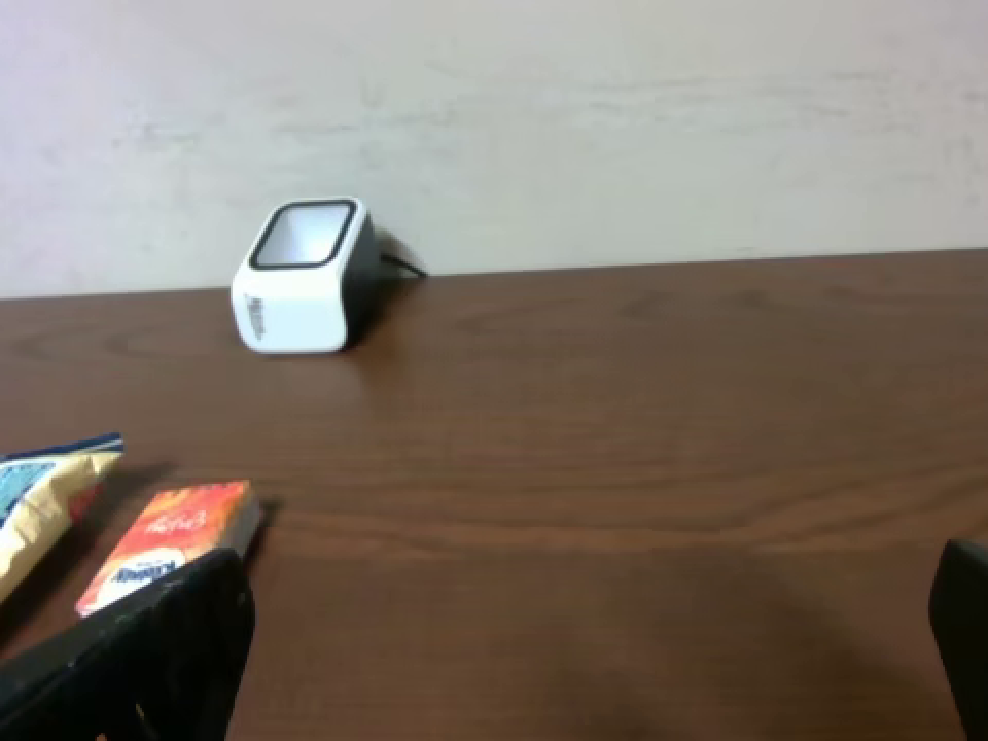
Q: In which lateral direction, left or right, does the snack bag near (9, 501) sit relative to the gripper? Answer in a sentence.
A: In this image, the snack bag near (9, 501) sits on the gripper's left.
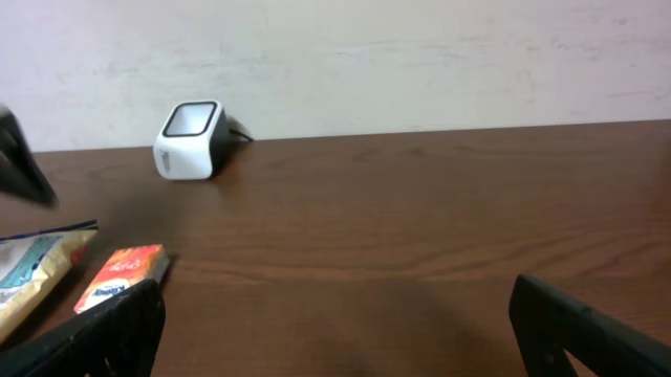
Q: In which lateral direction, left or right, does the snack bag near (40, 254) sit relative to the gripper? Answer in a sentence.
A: In this image, the snack bag near (40, 254) sits on the gripper's left.
